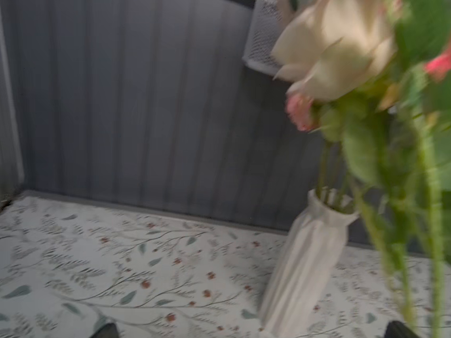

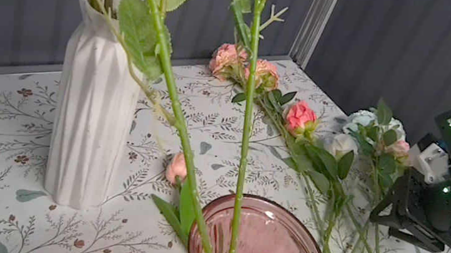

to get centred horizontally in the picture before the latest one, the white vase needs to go left.
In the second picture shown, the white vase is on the left.
